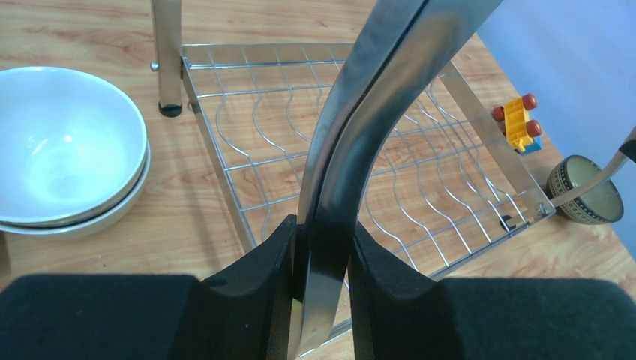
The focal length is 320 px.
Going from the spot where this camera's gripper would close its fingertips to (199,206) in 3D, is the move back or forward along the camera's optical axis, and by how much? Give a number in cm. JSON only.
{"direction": "forward", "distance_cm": 16.2}

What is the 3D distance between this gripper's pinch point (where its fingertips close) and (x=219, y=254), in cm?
18.3

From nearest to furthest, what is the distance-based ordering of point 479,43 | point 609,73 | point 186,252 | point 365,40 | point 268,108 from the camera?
point 365,40 < point 186,252 < point 268,108 < point 609,73 < point 479,43

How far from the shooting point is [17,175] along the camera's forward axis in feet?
0.746

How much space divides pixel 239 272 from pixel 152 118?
310 millimetres

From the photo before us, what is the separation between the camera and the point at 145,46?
0.372 metres

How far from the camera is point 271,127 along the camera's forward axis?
386 millimetres

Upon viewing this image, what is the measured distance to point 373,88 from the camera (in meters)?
0.082

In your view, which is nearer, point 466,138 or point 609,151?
point 466,138

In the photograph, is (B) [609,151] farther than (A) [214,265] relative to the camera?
Yes

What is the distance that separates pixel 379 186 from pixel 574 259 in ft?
1.096

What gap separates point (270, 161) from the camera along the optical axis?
0.362 meters

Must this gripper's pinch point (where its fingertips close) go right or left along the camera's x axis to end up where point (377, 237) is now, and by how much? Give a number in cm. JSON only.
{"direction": "right", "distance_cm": 6.2}

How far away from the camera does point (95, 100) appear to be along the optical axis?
24.1 cm

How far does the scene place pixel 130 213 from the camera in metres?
0.286

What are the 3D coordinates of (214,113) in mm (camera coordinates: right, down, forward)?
(-124, -79, 364)

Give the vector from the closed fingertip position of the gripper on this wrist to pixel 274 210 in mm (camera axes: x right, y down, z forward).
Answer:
(-50, 10, 190)

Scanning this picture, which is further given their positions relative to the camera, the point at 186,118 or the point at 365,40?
the point at 186,118

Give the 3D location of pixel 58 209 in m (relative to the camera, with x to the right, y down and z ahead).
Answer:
(-0.195, 0.019, 0.236)

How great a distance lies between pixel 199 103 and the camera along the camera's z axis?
27.3 centimetres

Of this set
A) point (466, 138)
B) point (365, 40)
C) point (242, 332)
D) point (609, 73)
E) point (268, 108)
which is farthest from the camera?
point (609, 73)

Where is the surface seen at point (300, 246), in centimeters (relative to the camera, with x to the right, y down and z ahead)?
(-0.8, 2.2, 11.2)

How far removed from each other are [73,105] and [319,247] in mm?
241

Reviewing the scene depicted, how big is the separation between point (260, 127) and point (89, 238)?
7.85 inches

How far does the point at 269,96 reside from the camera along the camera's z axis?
1.334 ft

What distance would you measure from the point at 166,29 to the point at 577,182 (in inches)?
21.85

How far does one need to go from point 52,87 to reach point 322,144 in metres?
0.242
